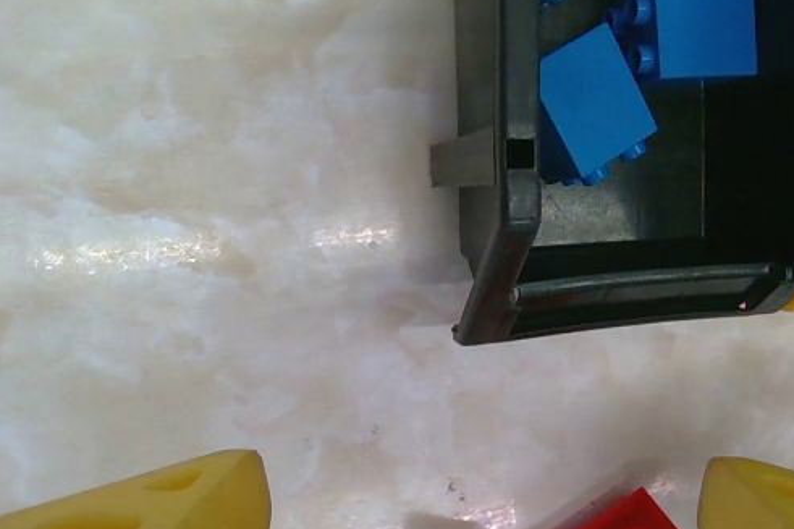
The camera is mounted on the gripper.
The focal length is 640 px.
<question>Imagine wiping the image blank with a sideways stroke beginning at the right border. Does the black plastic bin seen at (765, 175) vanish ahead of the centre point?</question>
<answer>yes</answer>
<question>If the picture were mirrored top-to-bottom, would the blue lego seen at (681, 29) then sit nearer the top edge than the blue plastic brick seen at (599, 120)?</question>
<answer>no</answer>
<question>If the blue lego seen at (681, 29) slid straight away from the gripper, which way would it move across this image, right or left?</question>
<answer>right</answer>
